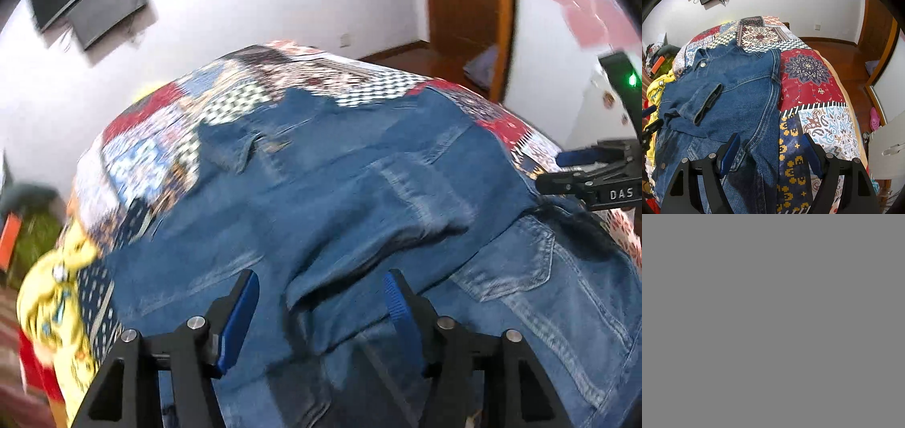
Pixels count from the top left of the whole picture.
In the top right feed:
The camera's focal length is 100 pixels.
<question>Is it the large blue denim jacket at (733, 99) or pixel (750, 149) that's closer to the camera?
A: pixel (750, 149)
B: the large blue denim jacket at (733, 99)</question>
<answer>A</answer>
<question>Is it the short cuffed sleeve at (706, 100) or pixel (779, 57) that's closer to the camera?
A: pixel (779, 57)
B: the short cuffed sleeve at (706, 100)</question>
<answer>B</answer>
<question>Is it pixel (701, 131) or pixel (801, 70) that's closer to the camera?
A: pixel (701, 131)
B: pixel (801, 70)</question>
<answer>A</answer>
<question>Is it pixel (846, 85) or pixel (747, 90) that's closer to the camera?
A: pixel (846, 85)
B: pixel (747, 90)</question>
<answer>B</answer>
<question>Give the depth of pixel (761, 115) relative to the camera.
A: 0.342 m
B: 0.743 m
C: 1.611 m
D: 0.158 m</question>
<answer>D</answer>
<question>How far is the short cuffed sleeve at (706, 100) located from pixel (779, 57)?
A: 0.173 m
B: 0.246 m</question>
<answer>A</answer>
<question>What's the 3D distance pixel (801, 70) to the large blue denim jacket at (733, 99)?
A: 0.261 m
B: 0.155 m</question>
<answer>B</answer>
